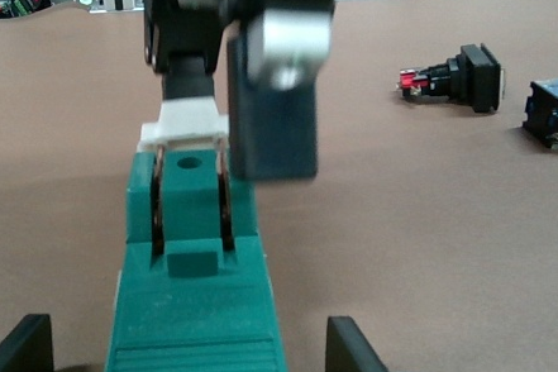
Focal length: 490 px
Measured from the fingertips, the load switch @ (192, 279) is 0.037 m away.
